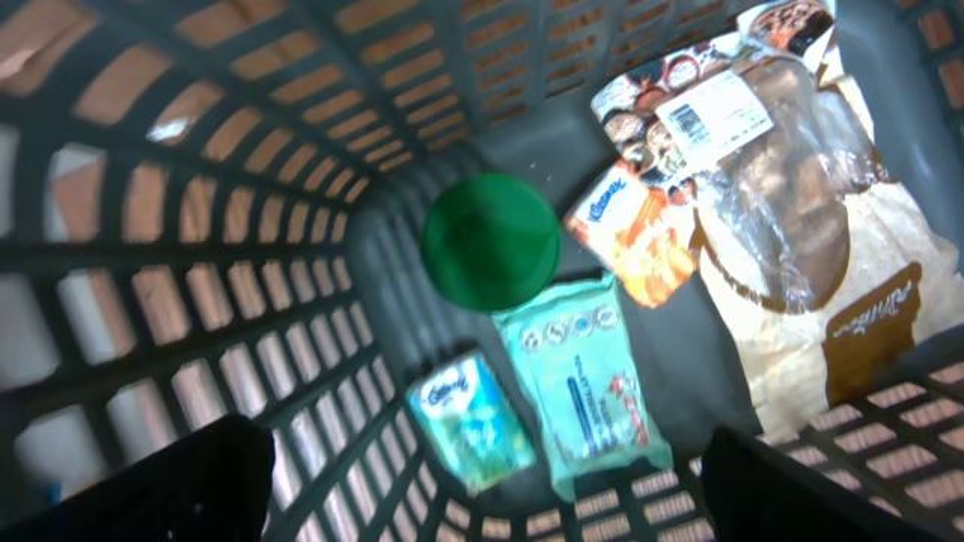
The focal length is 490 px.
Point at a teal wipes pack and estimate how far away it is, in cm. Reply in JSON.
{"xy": [580, 378], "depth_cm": 28.6}
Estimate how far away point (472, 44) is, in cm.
18.9
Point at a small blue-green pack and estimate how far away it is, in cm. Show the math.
Position in the image: (470, 417)
Edge pixels: (438, 368), (501, 480)
Size in the image = √((501 - 438)² + (480 - 368)²) = 129 px
Physical size ≈ 7.6 cm
Depth = focal length · physical size / size in the image = 490 · 7.6 / 129 = 28.9 cm
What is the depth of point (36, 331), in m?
0.12
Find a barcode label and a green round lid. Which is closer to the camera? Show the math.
Barcode label: at (711, 109), depth ≈ 25.4 cm
Green round lid: at (490, 243), depth ≈ 22.5 cm
Comparison: 22.5 < 25.4
Closer: green round lid
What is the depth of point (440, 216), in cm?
22.5
